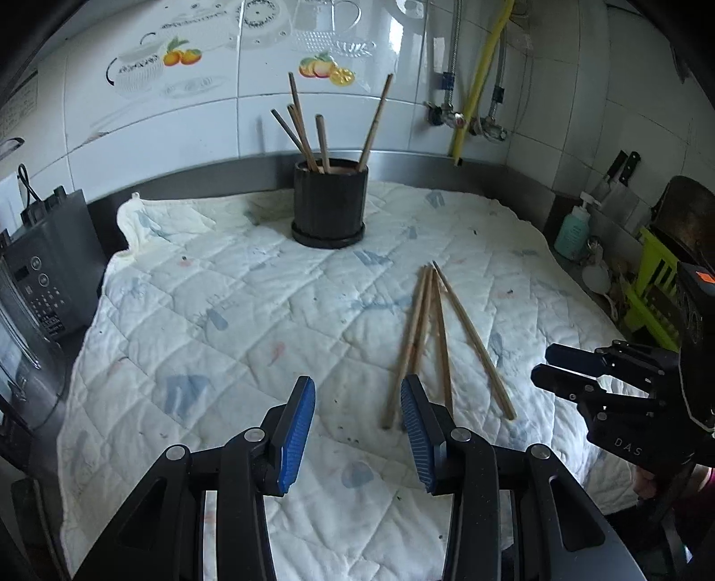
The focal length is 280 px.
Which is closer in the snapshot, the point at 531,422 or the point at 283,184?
the point at 531,422

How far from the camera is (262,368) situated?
228 mm

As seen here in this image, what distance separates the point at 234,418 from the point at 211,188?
1.207 feet

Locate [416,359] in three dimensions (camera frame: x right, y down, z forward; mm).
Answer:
(54, 45, 247)

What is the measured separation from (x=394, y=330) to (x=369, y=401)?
0.085 metres

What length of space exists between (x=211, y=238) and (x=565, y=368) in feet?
1.583

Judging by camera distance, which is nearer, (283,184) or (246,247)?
(246,247)

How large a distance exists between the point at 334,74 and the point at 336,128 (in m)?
0.109

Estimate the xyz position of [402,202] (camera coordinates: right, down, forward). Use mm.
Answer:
(87, -210, 501)

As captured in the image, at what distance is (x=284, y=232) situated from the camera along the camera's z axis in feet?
1.346

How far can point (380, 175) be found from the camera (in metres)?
0.485

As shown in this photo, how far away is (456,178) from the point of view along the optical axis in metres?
0.555

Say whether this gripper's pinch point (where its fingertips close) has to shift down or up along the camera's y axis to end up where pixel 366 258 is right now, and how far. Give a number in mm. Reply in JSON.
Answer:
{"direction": "up", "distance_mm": 106}

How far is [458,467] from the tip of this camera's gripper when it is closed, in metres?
0.071

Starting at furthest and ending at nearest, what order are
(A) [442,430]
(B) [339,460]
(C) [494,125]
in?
(C) [494,125], (B) [339,460], (A) [442,430]

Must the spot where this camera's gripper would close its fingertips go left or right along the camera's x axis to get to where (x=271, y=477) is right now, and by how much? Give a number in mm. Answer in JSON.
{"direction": "left", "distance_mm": 24}

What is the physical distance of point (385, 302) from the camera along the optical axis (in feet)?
1.014

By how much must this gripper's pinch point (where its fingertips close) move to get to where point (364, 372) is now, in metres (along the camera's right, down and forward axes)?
(0.006, 0.019, 0.105)

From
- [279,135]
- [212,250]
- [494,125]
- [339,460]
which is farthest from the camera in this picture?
[494,125]

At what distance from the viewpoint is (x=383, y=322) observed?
0.283 m

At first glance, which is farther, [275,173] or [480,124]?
[480,124]

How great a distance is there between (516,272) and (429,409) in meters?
0.387

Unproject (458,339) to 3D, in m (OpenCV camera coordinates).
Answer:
(0.105, 0.030, 0.273)

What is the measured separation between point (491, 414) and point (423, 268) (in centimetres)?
21.9

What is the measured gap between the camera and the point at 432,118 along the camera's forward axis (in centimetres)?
45.2

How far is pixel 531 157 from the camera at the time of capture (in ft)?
1.716

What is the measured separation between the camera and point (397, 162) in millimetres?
480
